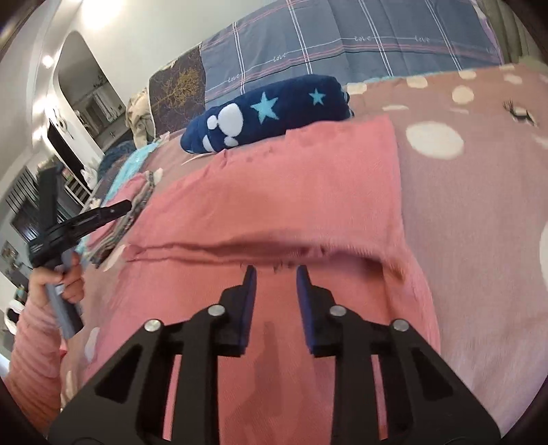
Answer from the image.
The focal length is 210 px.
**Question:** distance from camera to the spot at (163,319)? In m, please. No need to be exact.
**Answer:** 0.16 metres.

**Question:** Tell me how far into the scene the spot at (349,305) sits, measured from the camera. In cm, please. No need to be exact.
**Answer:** 11 centimetres.

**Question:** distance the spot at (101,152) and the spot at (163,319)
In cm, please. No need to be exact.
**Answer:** 311 centimetres.

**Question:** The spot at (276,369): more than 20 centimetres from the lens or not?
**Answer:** No.

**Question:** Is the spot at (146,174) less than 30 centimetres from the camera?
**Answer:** No.

